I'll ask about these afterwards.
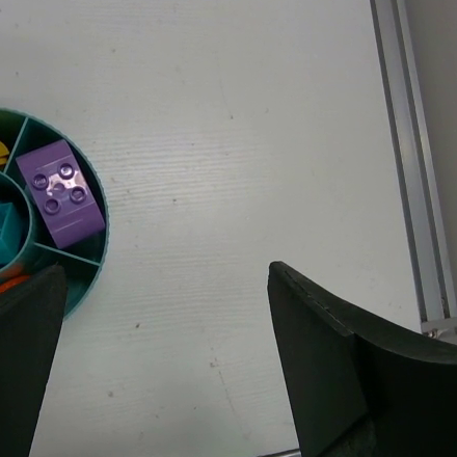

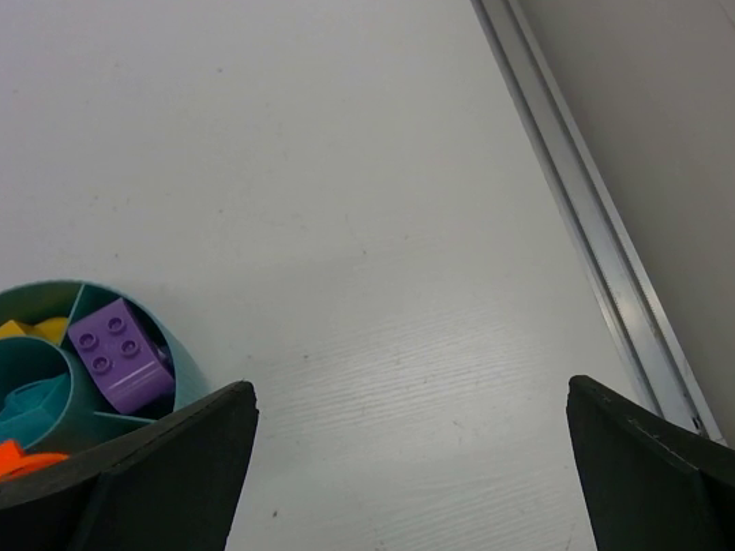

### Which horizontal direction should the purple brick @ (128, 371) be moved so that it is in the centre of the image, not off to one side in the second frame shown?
Right.

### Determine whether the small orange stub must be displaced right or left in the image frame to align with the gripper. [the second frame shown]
Right.

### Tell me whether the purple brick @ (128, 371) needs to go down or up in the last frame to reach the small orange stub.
Down.

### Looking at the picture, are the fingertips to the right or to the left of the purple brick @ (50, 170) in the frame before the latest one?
Right.

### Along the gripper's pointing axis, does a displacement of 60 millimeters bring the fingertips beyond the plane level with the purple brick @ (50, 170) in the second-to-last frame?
No.

